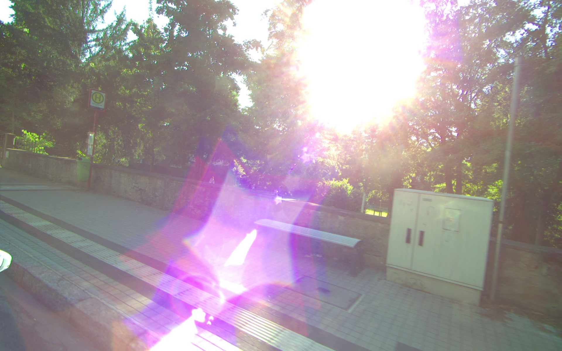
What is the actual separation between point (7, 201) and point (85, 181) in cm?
251

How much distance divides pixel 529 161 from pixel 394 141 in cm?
284

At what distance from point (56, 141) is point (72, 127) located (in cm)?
230

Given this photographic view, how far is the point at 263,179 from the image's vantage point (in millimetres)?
30355

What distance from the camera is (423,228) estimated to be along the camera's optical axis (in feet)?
12.7

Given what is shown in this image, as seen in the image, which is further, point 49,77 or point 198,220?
point 49,77

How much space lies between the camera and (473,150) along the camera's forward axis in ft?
24.6

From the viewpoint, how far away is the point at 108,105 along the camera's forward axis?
1125 cm

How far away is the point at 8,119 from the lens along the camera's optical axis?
24137 millimetres

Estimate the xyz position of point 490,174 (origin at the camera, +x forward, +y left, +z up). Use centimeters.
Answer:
(634, -456, 19)

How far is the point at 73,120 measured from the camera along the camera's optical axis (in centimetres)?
1159

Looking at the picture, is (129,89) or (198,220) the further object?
(129,89)

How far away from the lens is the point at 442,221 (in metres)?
3.76

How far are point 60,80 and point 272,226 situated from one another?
12.2 m

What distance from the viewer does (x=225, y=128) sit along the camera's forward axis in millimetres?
9805

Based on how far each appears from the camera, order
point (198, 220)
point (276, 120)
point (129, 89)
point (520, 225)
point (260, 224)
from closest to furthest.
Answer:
point (260, 224) → point (198, 220) → point (129, 89) → point (520, 225) → point (276, 120)

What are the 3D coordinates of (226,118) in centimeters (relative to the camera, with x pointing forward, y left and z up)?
(944, 184, 203)

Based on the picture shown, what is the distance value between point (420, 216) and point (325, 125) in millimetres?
13944

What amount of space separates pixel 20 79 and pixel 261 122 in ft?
37.8

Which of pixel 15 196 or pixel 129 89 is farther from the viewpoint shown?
pixel 129 89

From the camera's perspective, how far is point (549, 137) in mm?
6262

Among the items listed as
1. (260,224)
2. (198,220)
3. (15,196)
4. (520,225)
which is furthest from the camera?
(520,225)

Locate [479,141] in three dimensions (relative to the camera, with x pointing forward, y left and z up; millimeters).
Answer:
(7565, -5173, 1047)
